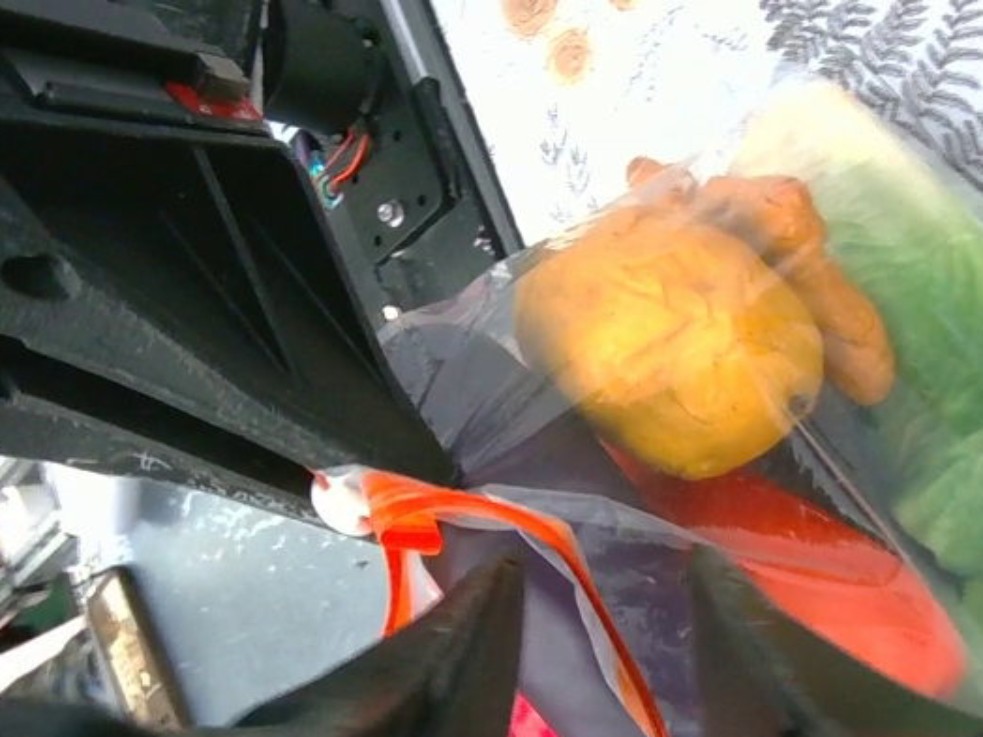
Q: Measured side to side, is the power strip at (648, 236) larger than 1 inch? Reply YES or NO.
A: No power strip in view, so I can't say.
Q: Give a pixel on a yellow-orange pepper, and its distance along the optical axis in inches.
A: (672, 345), 7 inches
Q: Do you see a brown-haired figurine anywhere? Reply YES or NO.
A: NO
